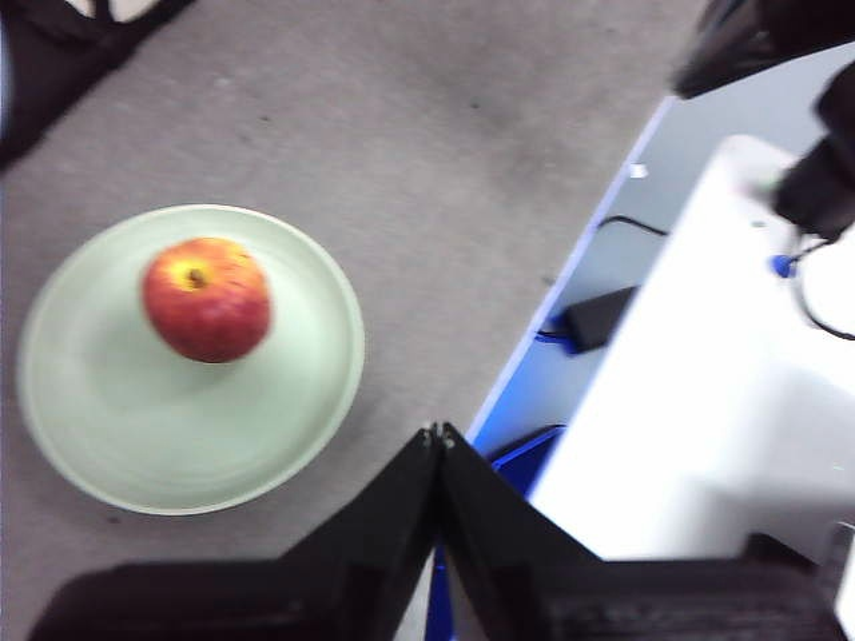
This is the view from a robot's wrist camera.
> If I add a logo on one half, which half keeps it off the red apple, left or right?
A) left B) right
B) right
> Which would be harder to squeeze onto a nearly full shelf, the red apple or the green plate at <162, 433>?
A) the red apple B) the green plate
B) the green plate
